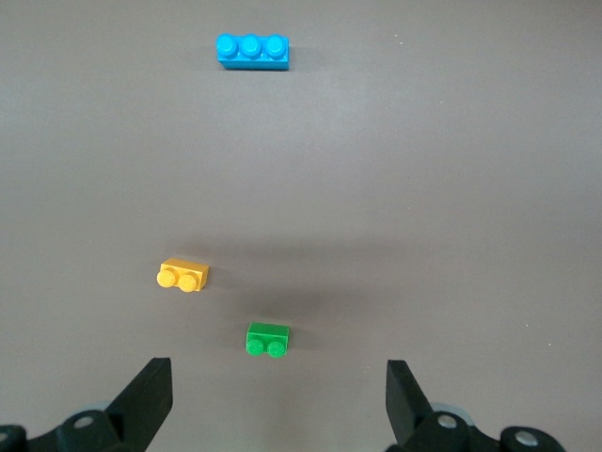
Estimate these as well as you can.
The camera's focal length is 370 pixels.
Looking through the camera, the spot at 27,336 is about 59.7cm away.
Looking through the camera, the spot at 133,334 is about 59.7cm away.
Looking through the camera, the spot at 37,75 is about 52.3cm away.
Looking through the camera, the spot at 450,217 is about 56.0cm away.
